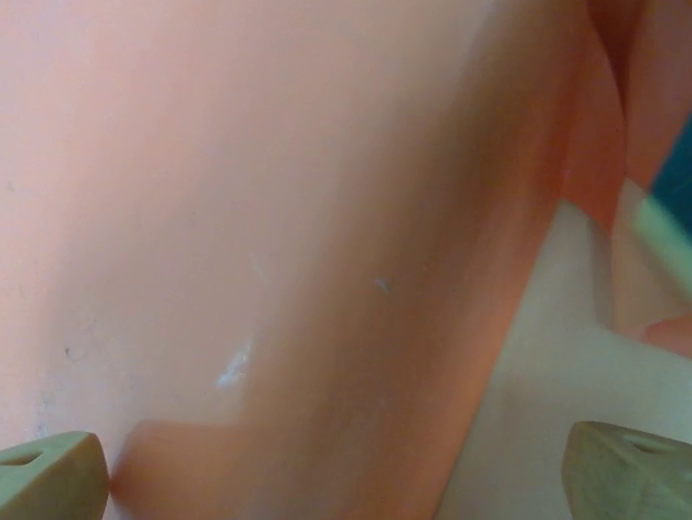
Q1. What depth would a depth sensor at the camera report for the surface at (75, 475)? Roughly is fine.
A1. 83 mm

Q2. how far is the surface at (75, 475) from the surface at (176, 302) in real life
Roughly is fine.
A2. 33 mm

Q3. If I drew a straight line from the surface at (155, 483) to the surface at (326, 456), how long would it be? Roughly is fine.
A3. 30 mm

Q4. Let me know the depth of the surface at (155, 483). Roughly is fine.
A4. 86 mm

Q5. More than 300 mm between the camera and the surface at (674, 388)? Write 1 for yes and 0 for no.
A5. 0

